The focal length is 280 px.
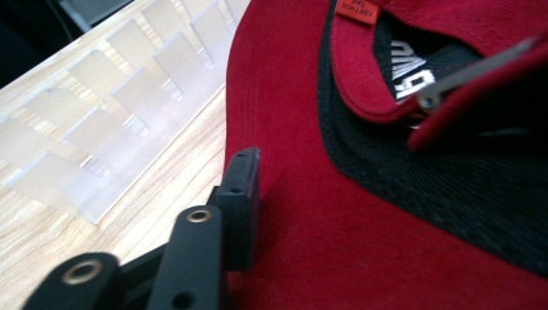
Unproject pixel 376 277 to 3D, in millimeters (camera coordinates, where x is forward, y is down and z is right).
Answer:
(78, 34, 29)

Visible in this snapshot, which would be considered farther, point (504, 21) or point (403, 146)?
point (504, 21)

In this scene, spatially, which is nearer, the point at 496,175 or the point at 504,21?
the point at 496,175

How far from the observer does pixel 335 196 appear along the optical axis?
0.102 metres

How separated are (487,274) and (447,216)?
0.053 ft

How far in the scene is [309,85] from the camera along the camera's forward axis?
163 mm

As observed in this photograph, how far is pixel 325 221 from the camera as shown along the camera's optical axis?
0.094 m

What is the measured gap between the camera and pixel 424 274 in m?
0.074

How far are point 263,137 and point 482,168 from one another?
0.355ft

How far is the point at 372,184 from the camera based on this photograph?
0.096 metres

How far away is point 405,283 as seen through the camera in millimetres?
74

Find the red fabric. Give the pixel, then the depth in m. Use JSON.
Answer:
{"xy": [310, 194], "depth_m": 0.110}

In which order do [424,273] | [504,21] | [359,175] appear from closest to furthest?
[424,273]
[359,175]
[504,21]

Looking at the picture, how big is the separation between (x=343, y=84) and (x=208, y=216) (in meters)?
0.093

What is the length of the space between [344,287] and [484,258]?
0.119ft

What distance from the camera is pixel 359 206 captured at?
3.70 inches

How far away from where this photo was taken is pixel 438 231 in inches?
3.12

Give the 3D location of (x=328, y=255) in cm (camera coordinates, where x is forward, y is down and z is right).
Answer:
(8.7, 3.1, 1.7)
